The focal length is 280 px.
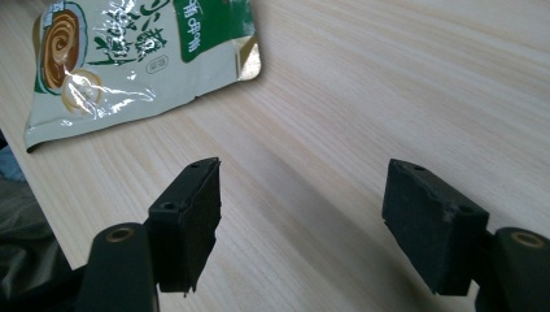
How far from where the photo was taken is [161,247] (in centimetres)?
6.8

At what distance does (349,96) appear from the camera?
137 mm

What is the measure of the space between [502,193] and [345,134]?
6.4 centimetres

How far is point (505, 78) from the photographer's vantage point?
0.385 feet

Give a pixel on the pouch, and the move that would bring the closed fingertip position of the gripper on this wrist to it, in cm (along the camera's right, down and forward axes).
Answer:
(135, 59), offset (-9.7, -7.0, 6.6)

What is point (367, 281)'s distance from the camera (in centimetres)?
11.2

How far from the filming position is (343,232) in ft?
0.40

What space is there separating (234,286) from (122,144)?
109mm

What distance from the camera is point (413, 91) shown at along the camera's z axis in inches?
5.03

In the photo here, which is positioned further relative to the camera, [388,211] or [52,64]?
[52,64]

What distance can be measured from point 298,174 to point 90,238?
0.409 ft

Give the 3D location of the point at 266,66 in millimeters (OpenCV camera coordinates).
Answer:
(-4, -50, 155)

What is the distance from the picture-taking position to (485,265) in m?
0.06

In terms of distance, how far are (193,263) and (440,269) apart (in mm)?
62

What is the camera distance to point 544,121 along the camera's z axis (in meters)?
0.11

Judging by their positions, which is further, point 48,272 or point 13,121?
point 48,272

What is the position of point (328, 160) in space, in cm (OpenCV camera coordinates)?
(2.6, 0.2, 13.1)

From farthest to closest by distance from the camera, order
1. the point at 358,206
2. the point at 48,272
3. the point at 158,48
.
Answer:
1. the point at 48,272
2. the point at 158,48
3. the point at 358,206
